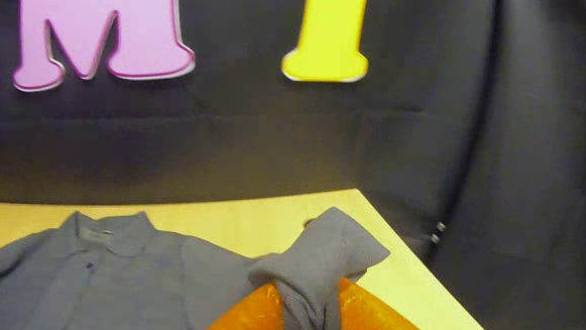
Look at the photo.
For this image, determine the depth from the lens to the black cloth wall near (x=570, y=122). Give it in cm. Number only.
42.3
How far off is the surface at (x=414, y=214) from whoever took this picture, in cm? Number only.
74.8
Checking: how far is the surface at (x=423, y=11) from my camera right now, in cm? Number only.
52.2
